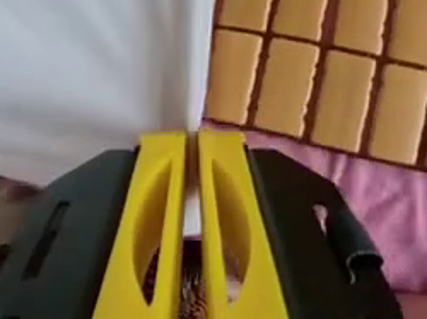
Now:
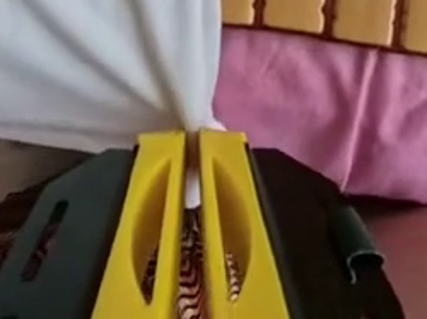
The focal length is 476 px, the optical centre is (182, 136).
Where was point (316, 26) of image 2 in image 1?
[297, 131]
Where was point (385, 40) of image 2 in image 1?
[353, 146]
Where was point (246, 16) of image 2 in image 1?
[240, 117]
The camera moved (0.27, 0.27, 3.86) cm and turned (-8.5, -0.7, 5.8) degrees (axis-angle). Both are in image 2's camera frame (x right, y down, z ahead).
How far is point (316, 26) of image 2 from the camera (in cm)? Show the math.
Match in image 1: (297, 131)
Lens distortion: too large to triangulate
Depth ~ 18.2 cm
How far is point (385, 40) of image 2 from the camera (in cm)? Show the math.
Match in image 1: (353, 146)
Lens distortion: too large to triangulate
Depth ~ 17.7 cm
